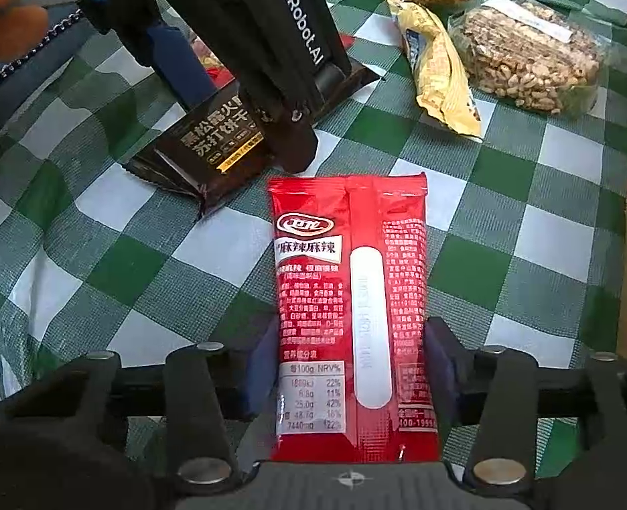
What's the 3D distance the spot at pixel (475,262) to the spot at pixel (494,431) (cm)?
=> 14.9
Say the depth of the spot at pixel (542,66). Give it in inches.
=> 9.5
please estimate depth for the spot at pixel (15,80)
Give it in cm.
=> 24.0
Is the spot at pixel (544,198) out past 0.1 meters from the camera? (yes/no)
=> yes
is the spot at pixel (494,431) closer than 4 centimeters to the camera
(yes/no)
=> no
